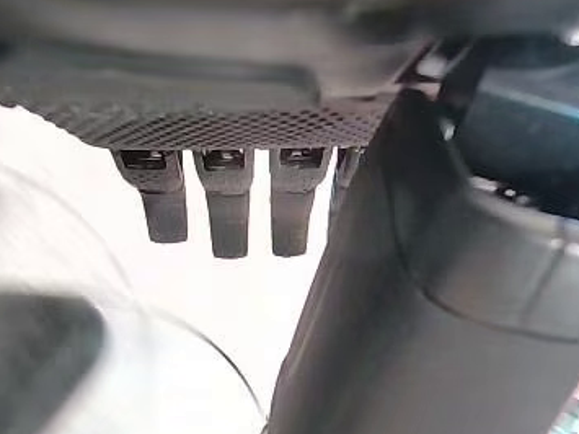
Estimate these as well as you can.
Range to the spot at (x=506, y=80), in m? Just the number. 0.053
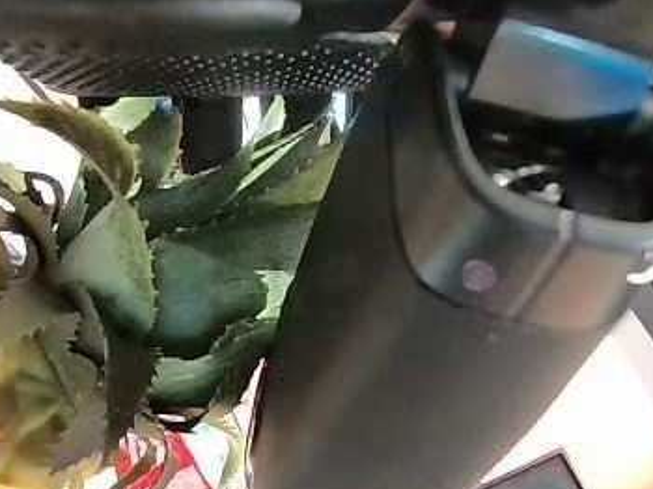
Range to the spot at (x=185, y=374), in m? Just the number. 0.090
